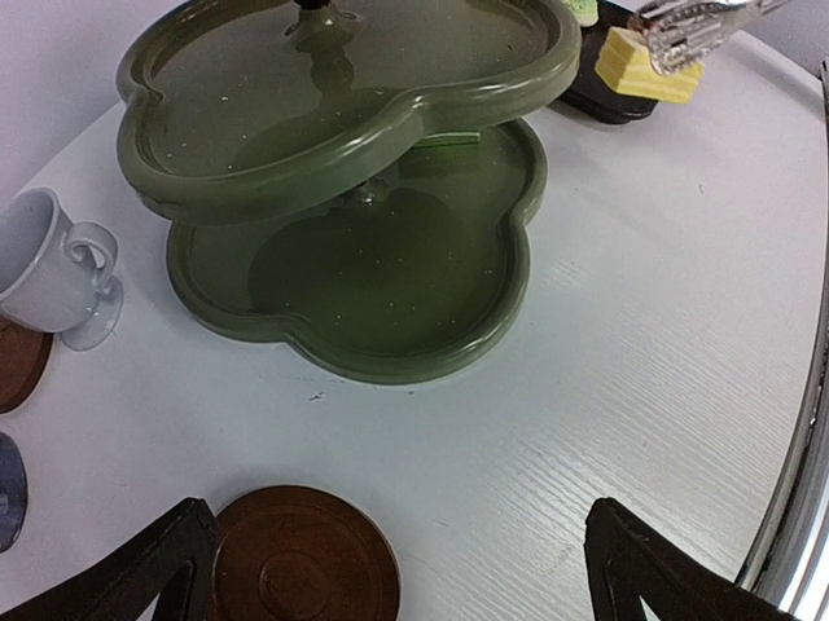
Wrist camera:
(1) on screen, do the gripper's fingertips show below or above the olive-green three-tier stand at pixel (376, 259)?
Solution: below
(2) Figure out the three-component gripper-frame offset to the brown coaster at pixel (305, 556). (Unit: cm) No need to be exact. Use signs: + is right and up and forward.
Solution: (-5, -11, 6)
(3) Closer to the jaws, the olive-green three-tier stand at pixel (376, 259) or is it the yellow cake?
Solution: olive-green three-tier stand
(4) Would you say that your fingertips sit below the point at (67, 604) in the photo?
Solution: no
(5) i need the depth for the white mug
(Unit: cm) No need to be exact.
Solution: 20
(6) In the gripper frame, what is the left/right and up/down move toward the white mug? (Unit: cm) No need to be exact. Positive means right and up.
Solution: (-20, 2)
